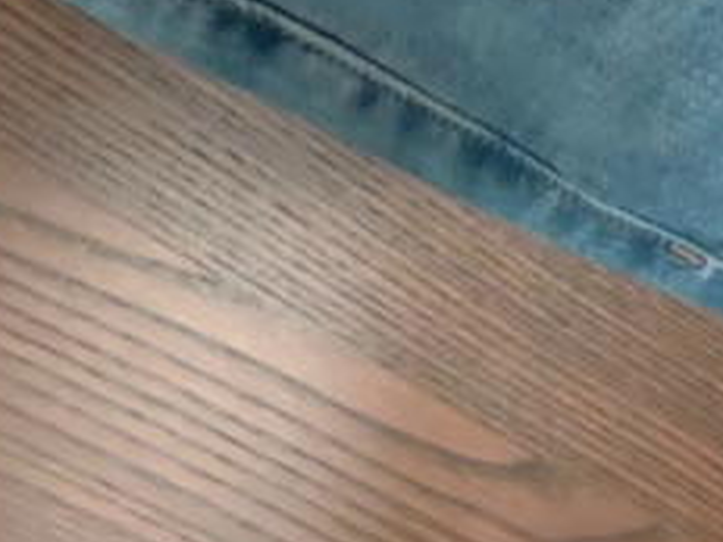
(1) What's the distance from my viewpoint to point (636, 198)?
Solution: 8.3 inches.
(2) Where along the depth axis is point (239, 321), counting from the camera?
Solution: 9.3 inches.
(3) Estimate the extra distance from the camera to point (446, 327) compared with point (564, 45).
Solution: 1.3 inches.
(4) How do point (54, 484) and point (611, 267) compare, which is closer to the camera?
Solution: Point (611, 267).
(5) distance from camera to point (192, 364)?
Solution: 9.6 inches.
